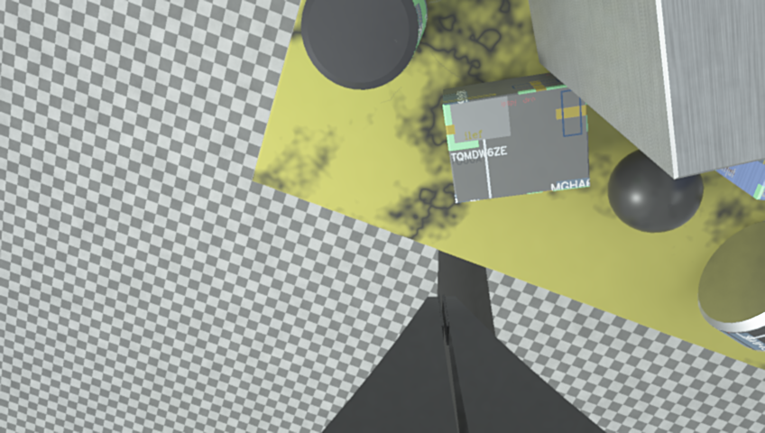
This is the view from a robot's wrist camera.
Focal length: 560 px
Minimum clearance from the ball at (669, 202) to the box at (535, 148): 20 mm
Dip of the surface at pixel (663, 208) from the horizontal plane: 8 degrees
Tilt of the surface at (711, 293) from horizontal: 90 degrees
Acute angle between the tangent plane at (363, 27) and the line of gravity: 90 degrees
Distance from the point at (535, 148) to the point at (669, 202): 88 mm
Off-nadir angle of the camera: 24 degrees
